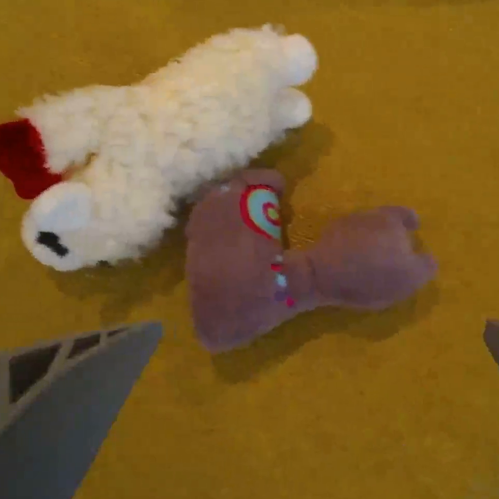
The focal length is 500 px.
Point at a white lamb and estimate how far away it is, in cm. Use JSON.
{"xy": [104, 158], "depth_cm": 21.4}
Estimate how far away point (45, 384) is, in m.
0.07
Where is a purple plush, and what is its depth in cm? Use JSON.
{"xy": [252, 283], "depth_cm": 21.5}
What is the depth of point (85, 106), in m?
0.21
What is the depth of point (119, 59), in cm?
31.1
